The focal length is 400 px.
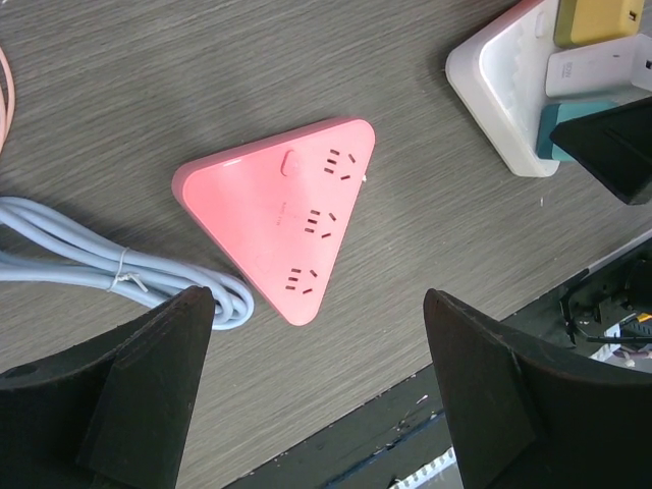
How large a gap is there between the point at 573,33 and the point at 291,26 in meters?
0.199

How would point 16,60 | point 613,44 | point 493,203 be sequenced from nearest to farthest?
point 16,60 < point 613,44 < point 493,203

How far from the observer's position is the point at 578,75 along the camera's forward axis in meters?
0.278

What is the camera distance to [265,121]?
10.89 inches

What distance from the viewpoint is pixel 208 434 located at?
31.9 cm

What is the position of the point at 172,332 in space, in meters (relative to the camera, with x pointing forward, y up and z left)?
(0.108, -0.023, 0.042)

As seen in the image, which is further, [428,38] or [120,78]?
[428,38]

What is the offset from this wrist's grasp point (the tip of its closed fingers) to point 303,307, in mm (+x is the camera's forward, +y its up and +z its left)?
(136, -25, 14)

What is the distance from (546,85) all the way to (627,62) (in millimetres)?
52

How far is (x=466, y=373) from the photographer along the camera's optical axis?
106mm

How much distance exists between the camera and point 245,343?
0.311 metres

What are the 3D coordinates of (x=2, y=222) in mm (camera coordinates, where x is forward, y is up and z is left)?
(222, 14, 183)

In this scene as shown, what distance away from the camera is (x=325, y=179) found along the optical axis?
0.871 feet

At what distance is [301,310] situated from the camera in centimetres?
28.5

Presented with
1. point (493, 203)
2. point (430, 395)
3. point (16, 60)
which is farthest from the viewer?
point (430, 395)

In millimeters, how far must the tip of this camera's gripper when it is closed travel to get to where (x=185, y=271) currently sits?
129

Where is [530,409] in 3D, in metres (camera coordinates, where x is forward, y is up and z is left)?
(0.074, -0.030, -0.038)

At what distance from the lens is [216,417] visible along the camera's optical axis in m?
0.318

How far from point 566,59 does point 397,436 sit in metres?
0.350

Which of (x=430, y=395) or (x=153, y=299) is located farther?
(x=430, y=395)

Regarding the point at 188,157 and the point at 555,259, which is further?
the point at 555,259

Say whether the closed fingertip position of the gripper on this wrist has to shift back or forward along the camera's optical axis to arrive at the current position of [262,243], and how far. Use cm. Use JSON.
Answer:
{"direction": "forward", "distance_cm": 10.7}

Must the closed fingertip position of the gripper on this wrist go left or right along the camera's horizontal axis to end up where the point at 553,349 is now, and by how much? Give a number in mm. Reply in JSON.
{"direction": "right", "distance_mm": 53}

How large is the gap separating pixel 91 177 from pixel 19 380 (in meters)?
0.217

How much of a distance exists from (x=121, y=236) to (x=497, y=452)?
0.253 metres

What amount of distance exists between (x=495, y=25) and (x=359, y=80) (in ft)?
0.343

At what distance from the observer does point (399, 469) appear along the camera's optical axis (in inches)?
15.51
